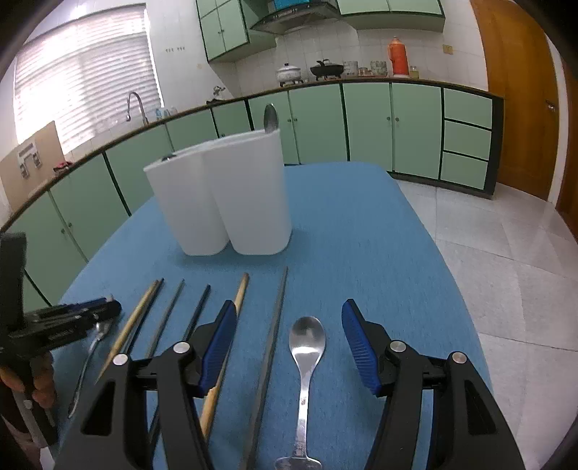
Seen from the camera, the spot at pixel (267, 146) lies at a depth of 0.172 m.
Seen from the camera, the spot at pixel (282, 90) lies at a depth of 1.514 m.
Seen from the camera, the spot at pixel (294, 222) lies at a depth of 0.282 m.
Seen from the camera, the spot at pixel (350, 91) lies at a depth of 1.260 m.
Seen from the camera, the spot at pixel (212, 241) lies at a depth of 0.245 m.
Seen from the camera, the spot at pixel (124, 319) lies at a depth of 0.190 m.
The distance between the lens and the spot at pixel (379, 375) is 0.065 m.
